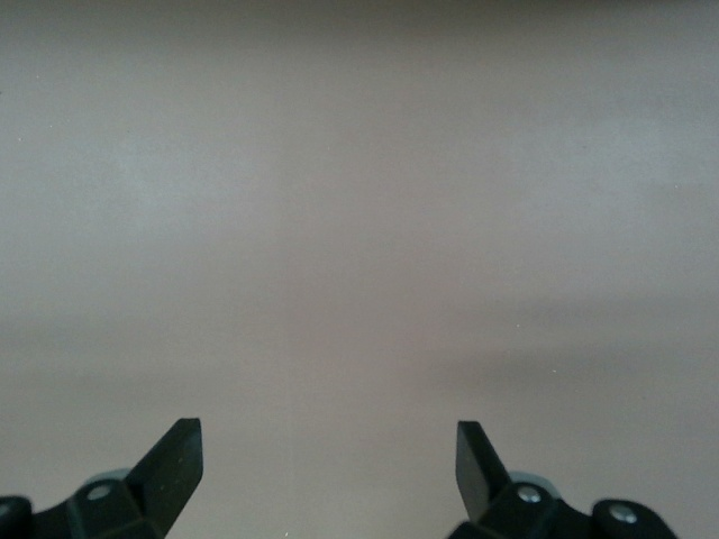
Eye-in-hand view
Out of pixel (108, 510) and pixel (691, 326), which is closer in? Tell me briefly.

The closer one is pixel (108, 510).

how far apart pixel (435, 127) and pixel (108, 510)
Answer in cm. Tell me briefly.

Looks like 52.0 centimeters.

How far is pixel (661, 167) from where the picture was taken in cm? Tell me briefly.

54.4 centimeters, roughly.

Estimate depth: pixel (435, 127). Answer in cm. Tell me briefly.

Looks like 53.9 centimeters.

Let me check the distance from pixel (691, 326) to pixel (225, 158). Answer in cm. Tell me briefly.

Roughly 64.1 centimeters in a straight line.

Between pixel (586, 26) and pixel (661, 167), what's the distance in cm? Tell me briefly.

Around 19.8 centimeters, point to point.

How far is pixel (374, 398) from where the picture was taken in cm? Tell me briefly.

57.6 centimeters.

